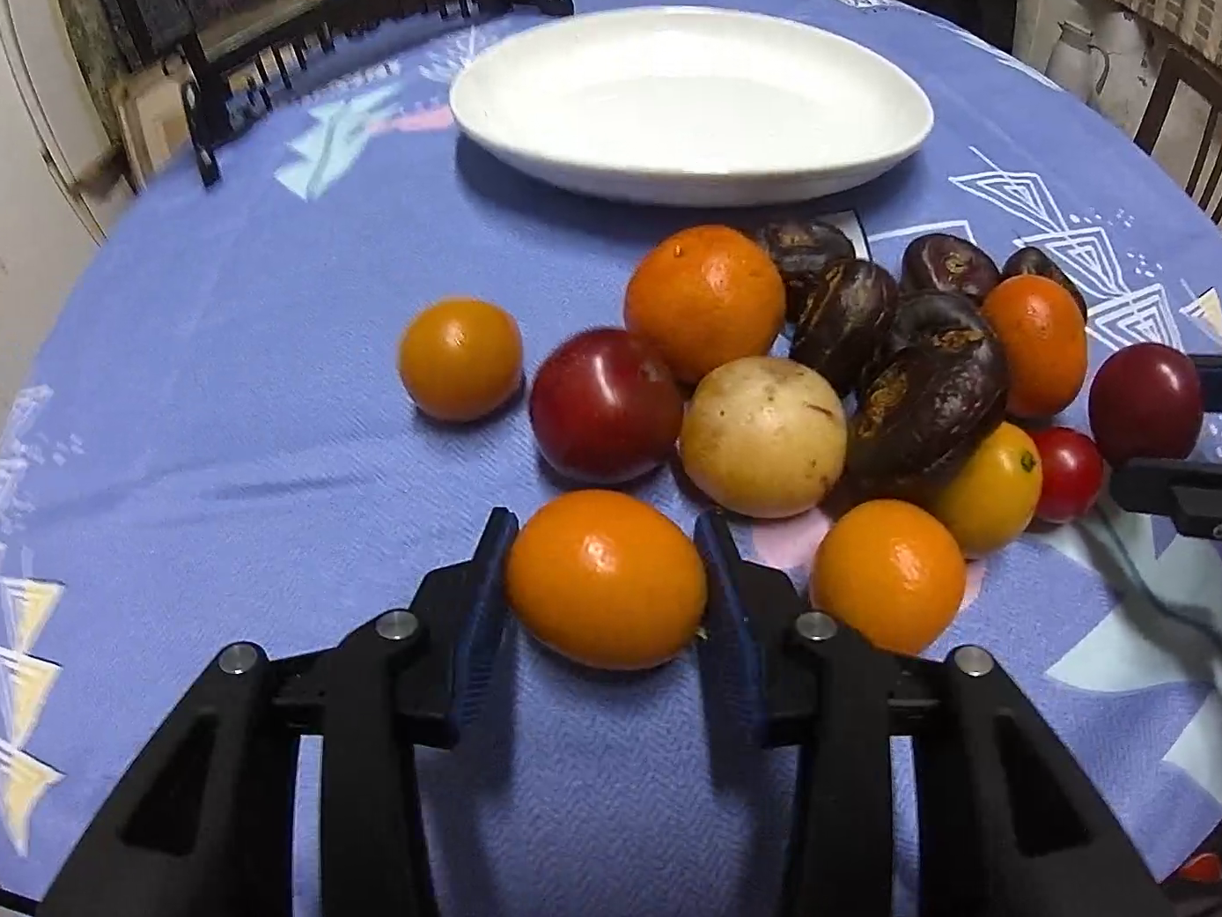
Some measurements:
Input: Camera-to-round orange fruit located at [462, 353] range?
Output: Roughly 14.1 cm
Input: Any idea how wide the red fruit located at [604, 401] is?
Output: Roughly 3.6 cm
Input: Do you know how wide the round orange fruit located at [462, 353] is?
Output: Roughly 3.5 cm
